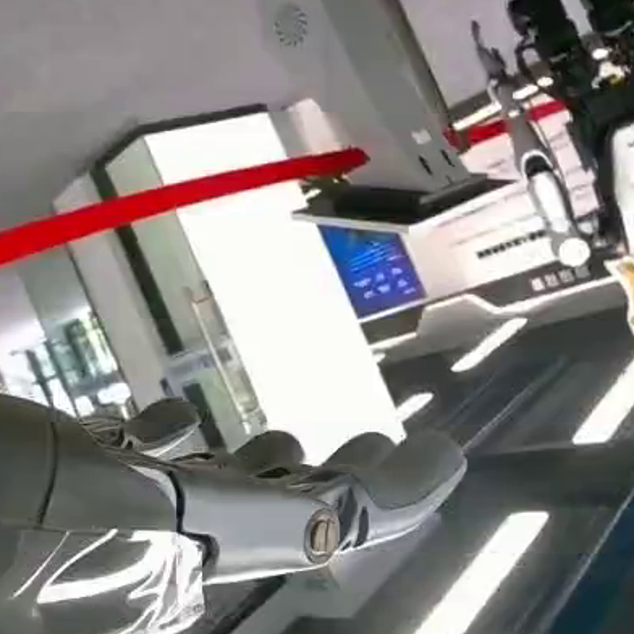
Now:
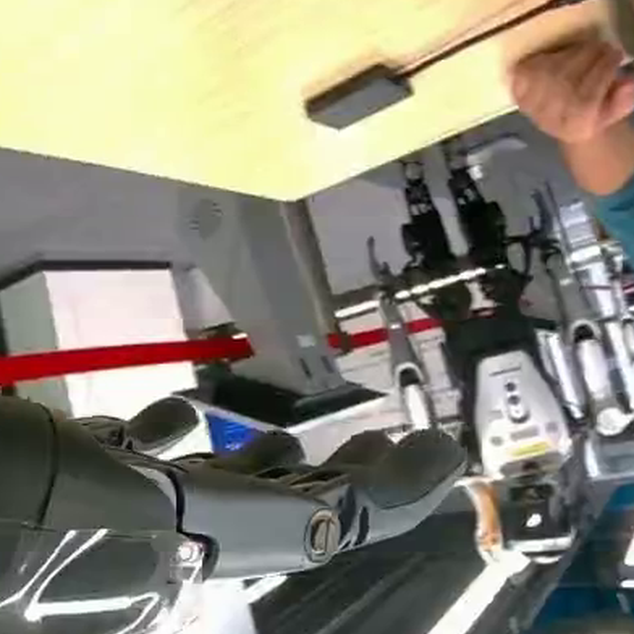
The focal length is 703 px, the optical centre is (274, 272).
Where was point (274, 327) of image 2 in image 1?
[384, 128]
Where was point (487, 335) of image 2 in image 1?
[620, 104]
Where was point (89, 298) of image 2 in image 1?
[191, 151]
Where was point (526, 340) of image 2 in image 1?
out of view
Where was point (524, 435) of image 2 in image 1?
out of view
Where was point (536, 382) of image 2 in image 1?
out of view
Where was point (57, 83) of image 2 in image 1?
out of view
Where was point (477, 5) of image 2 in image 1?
out of view
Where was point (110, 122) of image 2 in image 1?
out of view
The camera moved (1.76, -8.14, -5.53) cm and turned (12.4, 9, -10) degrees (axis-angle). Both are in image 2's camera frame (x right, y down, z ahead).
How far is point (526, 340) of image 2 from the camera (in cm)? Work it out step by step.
In image 1: out of view, so can't triangulate
Depth ≈ 224.6 cm
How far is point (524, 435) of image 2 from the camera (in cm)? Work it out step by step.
In image 1: out of view, so can't triangulate
Depth ≈ 214.3 cm
